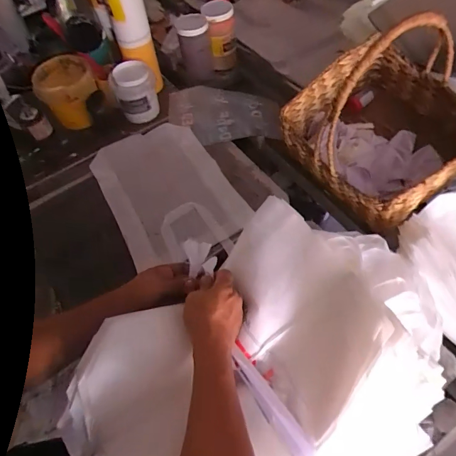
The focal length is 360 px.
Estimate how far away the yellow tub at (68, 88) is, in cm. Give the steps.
Endpoints: (68, 54), (68, 129)
Physical span ≈ 20.5 cm
Apparent span = 129 − 54 = 75 px
Distance = focal length × physical span ÷ apparent span = 360 × 20.5 ÷ 75 = 98.4 cm
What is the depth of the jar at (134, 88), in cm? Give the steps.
Endpoints: (122, 62), (150, 121)
Physical span ≈ 18.0 cm
Apparent span = √((150 − 122)² + (121 − 62)²) = 65 px
Distance = focal length × physical span ÷ apparent span = 360 × 18.0 ÷ 65 = 99.7 cm
